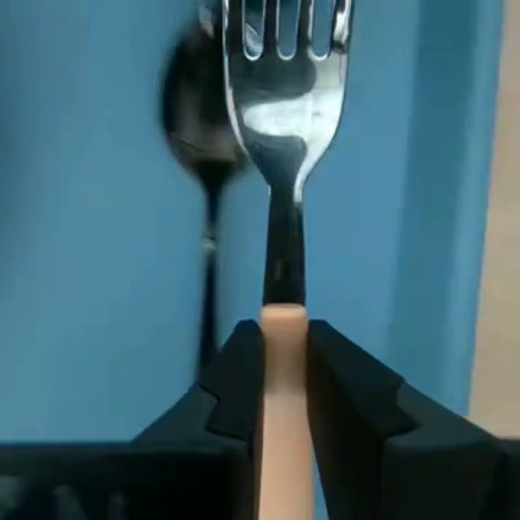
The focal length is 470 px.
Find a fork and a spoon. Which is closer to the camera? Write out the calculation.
Fork: at (285, 88), depth ≈ 10.9 cm
Spoon: at (195, 117), depth ≈ 16.7 cm
Compare the depths: 10.9 < 16.7
Closer to the camera: fork
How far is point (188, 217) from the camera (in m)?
0.169
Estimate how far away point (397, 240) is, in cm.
17.4
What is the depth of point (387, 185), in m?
0.176
